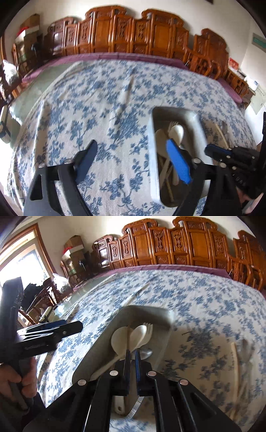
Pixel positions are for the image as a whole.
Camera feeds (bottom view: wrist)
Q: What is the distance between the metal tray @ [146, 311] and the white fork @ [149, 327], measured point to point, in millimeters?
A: roughly 37 mm
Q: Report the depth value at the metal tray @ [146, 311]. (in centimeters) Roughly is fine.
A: roughly 22 cm
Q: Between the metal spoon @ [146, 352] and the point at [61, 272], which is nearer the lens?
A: the metal spoon @ [146, 352]
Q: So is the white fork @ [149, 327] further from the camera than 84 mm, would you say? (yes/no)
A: yes
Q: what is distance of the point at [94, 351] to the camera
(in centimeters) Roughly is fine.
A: roughly 18 cm
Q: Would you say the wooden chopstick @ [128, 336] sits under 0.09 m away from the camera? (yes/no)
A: no
